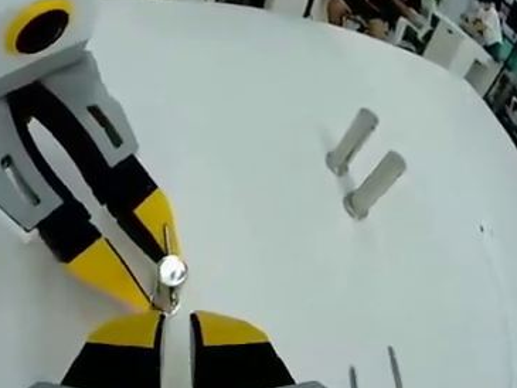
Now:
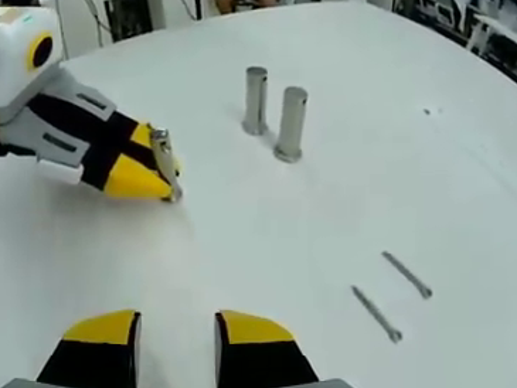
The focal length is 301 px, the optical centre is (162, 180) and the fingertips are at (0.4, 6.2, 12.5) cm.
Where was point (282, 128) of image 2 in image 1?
[364, 184]
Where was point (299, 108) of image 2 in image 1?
[391, 177]
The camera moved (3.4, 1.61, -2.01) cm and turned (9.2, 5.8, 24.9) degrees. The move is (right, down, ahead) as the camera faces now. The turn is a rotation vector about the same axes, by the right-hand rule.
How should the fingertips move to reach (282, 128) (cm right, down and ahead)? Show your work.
In image 1: (364, 184)
Lens distortion: too large to triangulate
Estimated depth: about 23.8 cm
Right of the camera: about 10.1 cm
Down from the camera: about -4.4 cm
Offset = (right, down, depth) - fingertips = (10.1, -4.4, 23.8) - (0.4, 6.2, 12.5) = (9.7, -10.6, 11.3) cm
Would closing now pinch that exact spot? no
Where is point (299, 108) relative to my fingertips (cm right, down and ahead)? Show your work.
In image 1: (391, 177)
Lens distortion: too large to triangulate
Estimated depth: about 21.4 cm
Right of the camera: about 10.8 cm
Down from the camera: about -5.7 cm
Offset = (right, down, depth) - fingertips = (10.8, -5.7, 21.4) - (0.4, 6.2, 12.5) = (10.4, -11.9, 8.9) cm
Would closing now pinch that exact spot? no
